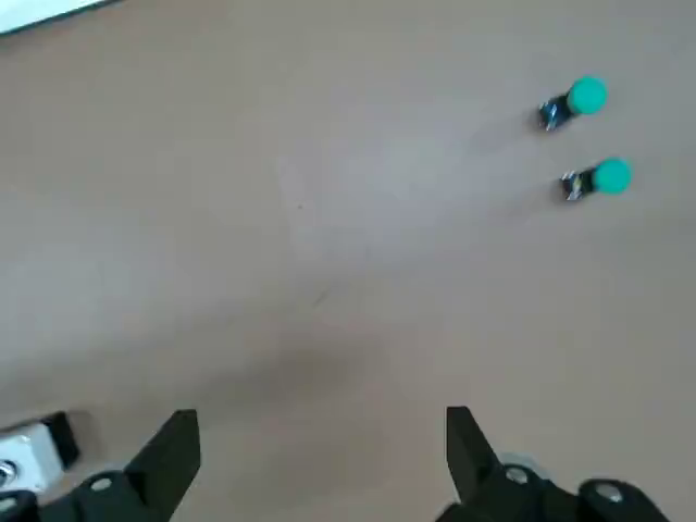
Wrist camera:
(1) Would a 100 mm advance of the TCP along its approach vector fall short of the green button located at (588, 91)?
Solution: Yes.
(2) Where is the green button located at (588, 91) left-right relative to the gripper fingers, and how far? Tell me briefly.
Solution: Roughly 255 mm to the right.
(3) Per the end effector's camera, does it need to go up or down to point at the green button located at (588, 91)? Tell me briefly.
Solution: Move up in the image.
